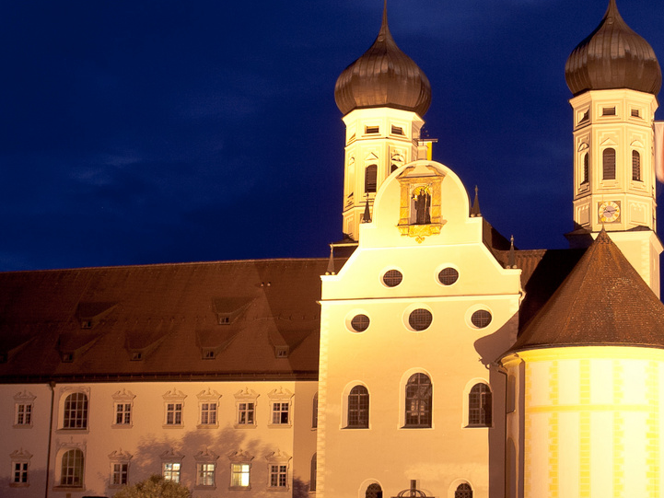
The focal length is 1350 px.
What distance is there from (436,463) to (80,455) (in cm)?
1590

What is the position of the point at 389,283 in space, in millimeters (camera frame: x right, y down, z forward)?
(2123, 1293, 50035)

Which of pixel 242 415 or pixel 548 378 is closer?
pixel 548 378

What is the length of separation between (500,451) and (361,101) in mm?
21816

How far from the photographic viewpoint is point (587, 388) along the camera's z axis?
43221 mm

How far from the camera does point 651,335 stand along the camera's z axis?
4396 cm

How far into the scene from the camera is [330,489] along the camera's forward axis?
162ft

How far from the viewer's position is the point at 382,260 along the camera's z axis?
5032cm

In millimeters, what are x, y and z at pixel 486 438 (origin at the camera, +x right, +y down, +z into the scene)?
(5486, 6724, 47734)

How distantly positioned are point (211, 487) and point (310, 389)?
543 cm

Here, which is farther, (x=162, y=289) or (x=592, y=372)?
(x=162, y=289)

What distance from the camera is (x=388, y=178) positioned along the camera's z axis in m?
54.5

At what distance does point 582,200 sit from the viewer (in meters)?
58.1

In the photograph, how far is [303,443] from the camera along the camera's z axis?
174 feet

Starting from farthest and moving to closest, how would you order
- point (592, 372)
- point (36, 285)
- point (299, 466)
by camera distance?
point (36, 285), point (299, 466), point (592, 372)

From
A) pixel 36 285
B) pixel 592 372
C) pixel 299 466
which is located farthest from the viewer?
pixel 36 285

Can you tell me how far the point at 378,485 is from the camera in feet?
158

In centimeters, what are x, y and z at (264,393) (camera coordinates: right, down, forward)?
(-262, 571, 5398)

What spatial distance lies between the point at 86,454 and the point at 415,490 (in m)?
15.6

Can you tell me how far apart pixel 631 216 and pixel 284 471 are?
59.0ft

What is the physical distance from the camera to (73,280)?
62342mm

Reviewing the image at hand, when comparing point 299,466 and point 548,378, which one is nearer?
point 548,378

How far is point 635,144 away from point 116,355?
2380 centimetres
